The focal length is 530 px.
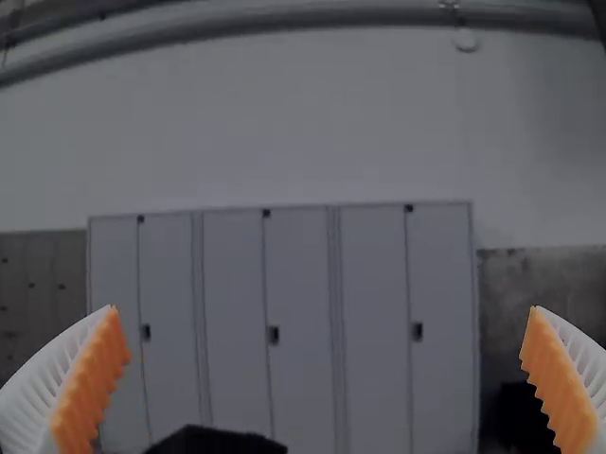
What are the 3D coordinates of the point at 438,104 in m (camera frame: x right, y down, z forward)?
(0.859, -1.046, 3.957)

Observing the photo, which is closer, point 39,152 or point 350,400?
point 350,400

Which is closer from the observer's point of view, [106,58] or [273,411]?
[273,411]

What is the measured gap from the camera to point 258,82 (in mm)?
4036

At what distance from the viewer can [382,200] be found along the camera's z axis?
12.775ft

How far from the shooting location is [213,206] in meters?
3.945

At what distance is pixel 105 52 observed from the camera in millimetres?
4223

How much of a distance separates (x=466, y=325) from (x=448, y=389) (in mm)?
463

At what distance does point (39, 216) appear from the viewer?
13.114 ft

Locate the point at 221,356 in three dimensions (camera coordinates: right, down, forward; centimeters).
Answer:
(-78.1, 85.6, 358.2)

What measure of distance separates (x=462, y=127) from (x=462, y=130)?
0.078ft

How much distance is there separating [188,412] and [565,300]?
3083 millimetres

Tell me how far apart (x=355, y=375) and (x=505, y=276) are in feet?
4.689

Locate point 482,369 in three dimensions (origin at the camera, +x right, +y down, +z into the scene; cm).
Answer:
(120.7, 105.7, 387.8)

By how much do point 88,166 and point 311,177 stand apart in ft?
6.445

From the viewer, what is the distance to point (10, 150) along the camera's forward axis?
13.553 ft

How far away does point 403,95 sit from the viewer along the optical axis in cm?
397.2

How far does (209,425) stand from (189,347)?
60.2cm

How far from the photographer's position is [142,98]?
409.1cm

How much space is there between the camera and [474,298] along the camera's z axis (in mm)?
3461
